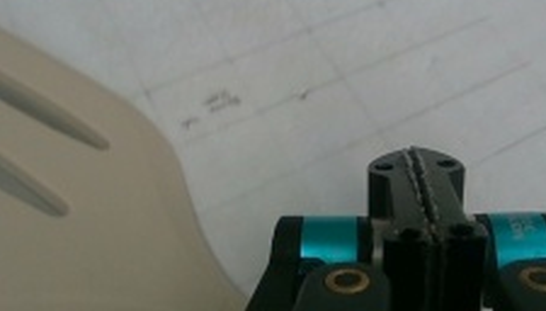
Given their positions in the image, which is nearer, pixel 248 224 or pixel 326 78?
pixel 248 224

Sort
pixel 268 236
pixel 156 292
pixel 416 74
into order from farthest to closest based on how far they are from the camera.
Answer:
pixel 416 74
pixel 268 236
pixel 156 292

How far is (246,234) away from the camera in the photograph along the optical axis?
0.119 metres

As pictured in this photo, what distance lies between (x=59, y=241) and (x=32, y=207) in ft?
0.033

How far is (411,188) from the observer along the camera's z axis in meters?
0.084

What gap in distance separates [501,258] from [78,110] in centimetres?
9.2

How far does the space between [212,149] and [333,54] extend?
0.140 ft

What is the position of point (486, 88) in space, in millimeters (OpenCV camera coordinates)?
(57, -18, 135)

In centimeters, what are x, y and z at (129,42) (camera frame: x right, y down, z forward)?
(-3.8, -3.0, 15.2)

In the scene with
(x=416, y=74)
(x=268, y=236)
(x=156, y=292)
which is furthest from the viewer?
(x=416, y=74)

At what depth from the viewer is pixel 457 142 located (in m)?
0.127

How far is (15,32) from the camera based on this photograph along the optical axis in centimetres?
15.6

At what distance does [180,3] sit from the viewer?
15.8cm

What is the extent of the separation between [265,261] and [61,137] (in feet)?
0.161

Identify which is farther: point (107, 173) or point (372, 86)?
point (372, 86)

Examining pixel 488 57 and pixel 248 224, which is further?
pixel 488 57

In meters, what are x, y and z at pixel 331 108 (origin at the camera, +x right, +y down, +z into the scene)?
(0.015, -0.012, 0.135)

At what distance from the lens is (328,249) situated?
0.079 metres

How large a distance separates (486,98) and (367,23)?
4.0cm

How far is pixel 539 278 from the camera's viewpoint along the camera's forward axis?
0.209 feet

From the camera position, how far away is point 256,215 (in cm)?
12.2

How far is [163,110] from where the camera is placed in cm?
13.9

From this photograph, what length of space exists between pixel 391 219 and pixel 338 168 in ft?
0.156
